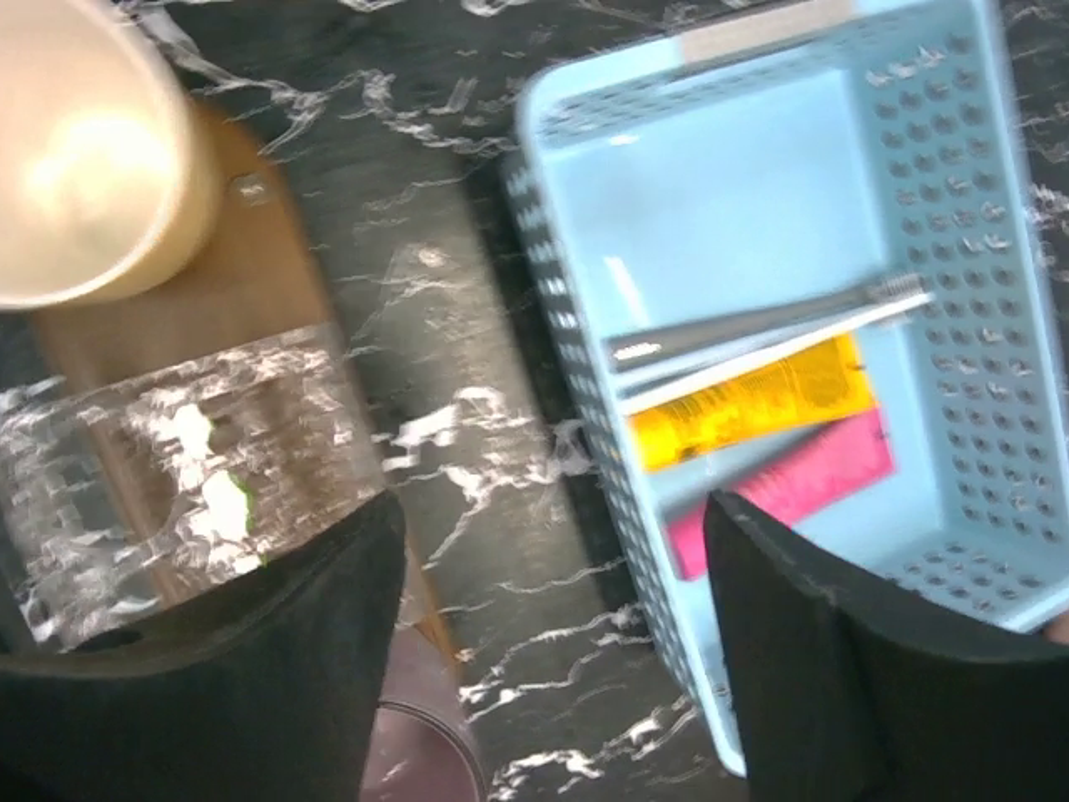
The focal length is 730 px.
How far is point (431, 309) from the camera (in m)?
0.33
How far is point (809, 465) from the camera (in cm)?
37.2
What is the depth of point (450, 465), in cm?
34.1
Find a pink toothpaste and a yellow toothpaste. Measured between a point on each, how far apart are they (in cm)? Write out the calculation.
Pink toothpaste: pixel (842, 460), depth ≈ 38.2 cm
Yellow toothpaste: pixel (802, 391), depth ≈ 36.4 cm
Difference in the image plane ≈ 4.5 cm
Depth difference = 38.2 − 36.4 = 1.8 cm
Straight-line distance = √(difference in the image plane² + depth difference²) = √(4.5² + 1.8²) = 4.8 cm
